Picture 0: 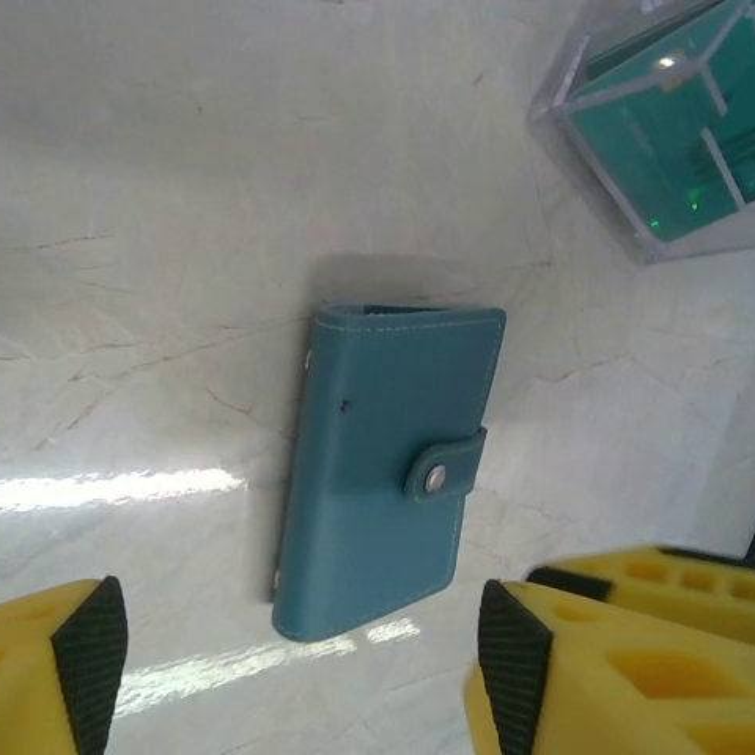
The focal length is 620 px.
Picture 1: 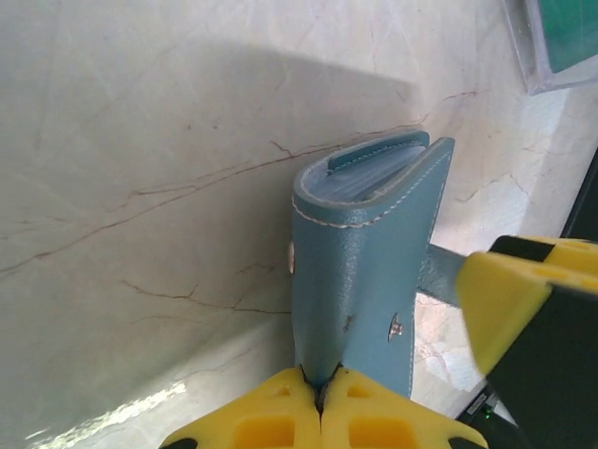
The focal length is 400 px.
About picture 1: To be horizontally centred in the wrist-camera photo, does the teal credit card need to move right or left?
left
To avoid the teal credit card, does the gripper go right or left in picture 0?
left
